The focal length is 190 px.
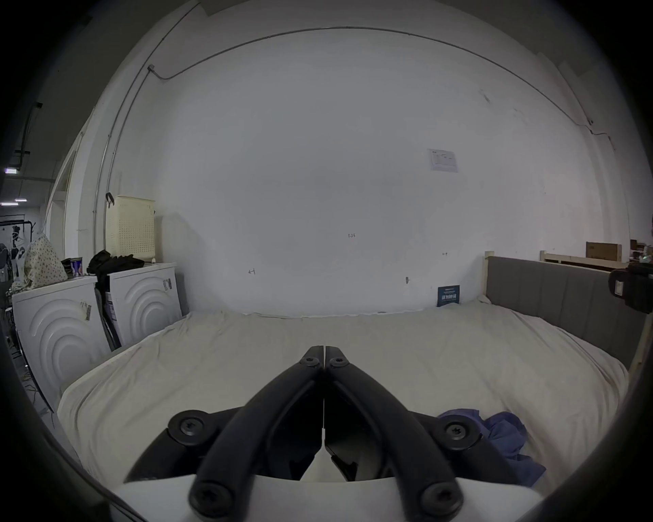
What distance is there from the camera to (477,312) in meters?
0.854

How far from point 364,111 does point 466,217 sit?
994 mm

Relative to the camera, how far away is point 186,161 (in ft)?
3.782

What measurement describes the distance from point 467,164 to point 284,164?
50.44 inches

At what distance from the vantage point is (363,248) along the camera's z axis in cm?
113.6

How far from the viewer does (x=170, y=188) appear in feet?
3.890

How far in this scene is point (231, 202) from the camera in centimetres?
116.0

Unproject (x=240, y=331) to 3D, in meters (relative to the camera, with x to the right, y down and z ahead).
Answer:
(-0.419, 0.338, 0.843)

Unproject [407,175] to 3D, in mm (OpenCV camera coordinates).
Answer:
(509, -548, 1076)

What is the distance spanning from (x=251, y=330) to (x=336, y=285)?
0.554 metres

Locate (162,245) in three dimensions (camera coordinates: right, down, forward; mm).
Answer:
(-1374, -138, 1234)

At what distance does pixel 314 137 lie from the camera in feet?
3.553

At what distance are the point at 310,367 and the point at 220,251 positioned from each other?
1330 mm

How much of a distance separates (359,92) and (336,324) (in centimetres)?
154.1

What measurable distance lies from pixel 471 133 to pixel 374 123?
811 millimetres

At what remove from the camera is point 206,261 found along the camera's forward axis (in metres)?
1.215

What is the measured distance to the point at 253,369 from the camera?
1.804 ft

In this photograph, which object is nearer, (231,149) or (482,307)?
(482,307)

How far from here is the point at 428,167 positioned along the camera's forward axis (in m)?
1.061

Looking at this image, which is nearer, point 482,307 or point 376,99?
point 482,307
